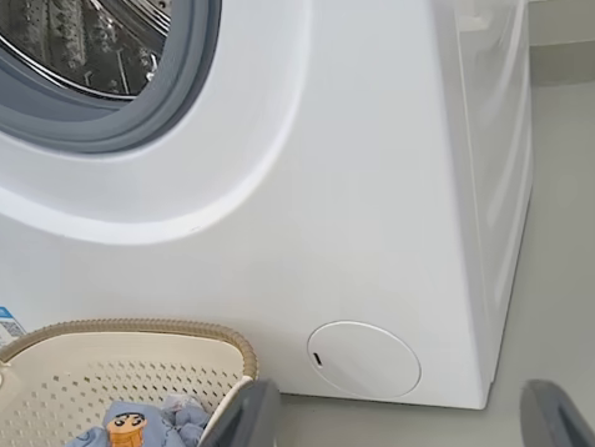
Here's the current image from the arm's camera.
Q: Distance from camera: which is greater, point (468, 141) or point (8, 366)?
A: point (8, 366)
Q: Can you tell me whether point (104, 166) or point (535, 64) is closer to the camera?
A: point (104, 166)
Q: Tell me the distance between the camera and point (178, 250). Roughly is fine.
A: 0.53 metres
